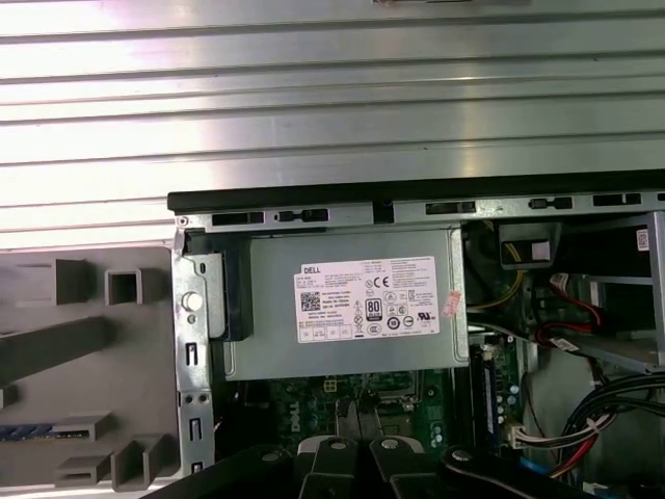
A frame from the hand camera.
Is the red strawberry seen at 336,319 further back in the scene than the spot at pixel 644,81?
I can't see the red strawberry here.

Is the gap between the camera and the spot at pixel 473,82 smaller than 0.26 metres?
No.

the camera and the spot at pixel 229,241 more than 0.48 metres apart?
No.

